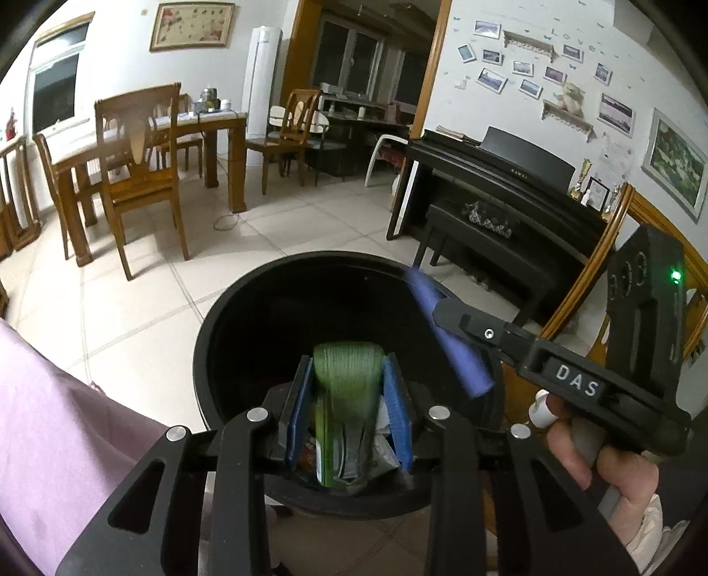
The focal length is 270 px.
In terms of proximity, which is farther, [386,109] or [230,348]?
[386,109]

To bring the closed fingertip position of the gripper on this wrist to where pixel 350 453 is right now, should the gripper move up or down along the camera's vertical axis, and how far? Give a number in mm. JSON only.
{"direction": "down", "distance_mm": 33}

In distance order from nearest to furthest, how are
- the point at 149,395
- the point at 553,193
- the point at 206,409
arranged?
1. the point at 206,409
2. the point at 149,395
3. the point at 553,193

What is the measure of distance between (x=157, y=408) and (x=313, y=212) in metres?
1.805

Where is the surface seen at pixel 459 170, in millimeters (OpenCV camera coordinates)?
(624, -713, 1344)

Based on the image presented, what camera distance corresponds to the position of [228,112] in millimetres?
1440

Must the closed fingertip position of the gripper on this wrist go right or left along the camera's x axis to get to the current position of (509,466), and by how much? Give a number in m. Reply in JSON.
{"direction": "right", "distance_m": 0.044}

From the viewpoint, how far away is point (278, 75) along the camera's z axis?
255.2 cm

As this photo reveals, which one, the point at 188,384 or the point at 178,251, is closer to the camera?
the point at 188,384

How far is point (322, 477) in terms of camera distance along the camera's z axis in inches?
4.07

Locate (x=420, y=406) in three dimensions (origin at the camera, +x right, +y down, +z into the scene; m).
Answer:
(0.024, 0.036, 0.084)

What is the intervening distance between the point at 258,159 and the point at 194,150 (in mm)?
836

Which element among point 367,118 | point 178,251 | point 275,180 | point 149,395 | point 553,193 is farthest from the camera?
point 367,118

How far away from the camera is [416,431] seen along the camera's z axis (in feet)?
0.241

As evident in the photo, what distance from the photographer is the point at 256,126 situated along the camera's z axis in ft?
8.954

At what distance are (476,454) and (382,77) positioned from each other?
5.511 metres

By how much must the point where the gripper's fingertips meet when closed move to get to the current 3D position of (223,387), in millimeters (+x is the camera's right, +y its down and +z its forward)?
(-94, 33, 51)

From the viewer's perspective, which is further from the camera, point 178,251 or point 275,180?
point 275,180

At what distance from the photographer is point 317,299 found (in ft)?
1.043

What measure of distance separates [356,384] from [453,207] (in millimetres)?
1498

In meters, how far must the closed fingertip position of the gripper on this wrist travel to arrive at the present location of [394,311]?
0.207

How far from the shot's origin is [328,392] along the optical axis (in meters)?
0.106

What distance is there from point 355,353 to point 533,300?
1375mm

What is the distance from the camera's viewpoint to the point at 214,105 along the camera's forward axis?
5.272 ft

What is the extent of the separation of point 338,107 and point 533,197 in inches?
121.92

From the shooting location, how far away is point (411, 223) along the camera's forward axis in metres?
2.052

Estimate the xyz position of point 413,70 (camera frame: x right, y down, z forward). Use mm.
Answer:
(1156, -4036, 3546)
